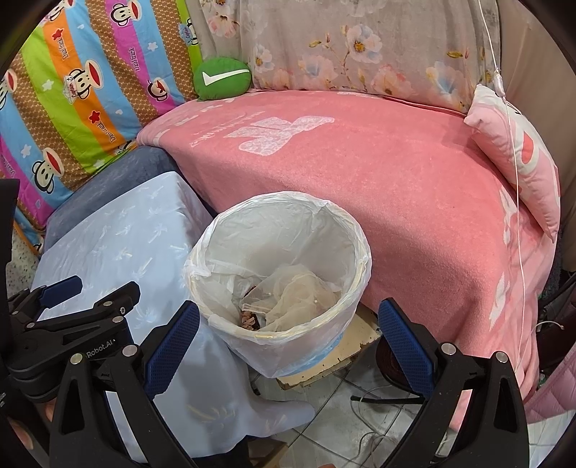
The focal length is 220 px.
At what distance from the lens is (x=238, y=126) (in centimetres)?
60.1

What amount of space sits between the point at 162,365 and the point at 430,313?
361 millimetres

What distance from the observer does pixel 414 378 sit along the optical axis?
0.223 feet

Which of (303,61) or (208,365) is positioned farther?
(303,61)

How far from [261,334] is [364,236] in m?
0.18

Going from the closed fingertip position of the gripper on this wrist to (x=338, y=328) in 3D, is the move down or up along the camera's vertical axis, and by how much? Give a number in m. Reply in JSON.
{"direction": "down", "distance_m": 0.072}

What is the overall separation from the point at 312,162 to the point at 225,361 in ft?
1.18

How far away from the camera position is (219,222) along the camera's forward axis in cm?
35.2

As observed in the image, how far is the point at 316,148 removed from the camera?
17.26 inches

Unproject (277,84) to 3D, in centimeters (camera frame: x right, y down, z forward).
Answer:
(-6.7, -86.2, 100.1)

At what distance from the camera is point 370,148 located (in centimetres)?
41.7

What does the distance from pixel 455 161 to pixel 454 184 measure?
0.10 meters

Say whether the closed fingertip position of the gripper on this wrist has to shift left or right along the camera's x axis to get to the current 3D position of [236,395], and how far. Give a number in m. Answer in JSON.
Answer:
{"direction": "left", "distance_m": 0.058}

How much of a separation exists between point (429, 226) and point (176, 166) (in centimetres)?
93.5

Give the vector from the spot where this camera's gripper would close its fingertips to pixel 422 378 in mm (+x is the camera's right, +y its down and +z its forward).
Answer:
(50, 16, -67)

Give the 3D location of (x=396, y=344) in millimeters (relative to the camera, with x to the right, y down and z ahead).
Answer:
(50, 48, 88)

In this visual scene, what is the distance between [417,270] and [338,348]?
0.24 meters

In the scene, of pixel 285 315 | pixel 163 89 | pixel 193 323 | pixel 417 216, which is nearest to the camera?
pixel 193 323

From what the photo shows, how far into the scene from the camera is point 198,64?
0.95 meters

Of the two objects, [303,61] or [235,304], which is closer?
[235,304]

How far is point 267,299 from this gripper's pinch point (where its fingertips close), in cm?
30.4

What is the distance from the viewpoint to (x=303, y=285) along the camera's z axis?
382 mm

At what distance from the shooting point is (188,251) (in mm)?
342

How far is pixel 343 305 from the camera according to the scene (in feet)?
0.76

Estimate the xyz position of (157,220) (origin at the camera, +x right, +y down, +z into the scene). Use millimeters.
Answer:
(-278, -46, 412)

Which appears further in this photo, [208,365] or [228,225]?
[228,225]

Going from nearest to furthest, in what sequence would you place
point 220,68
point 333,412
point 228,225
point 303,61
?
point 228,225
point 333,412
point 303,61
point 220,68
